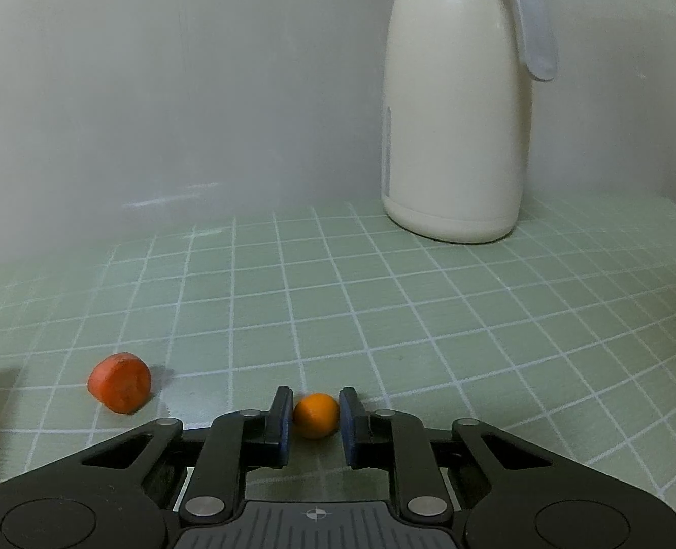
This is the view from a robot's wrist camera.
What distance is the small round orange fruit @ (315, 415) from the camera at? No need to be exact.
The depth is 138 mm.

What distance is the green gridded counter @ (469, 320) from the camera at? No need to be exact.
Somewhere near 221 mm.

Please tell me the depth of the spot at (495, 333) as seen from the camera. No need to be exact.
I'd say 210 mm.

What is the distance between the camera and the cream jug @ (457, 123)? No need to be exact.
Roughly 252 mm from the viewpoint.

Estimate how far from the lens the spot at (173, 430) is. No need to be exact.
About 83 mm.

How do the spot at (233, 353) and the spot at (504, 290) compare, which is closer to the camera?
Closer: the spot at (233, 353)

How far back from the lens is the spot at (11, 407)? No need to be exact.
The spot at (11, 407) sits about 151 mm away.

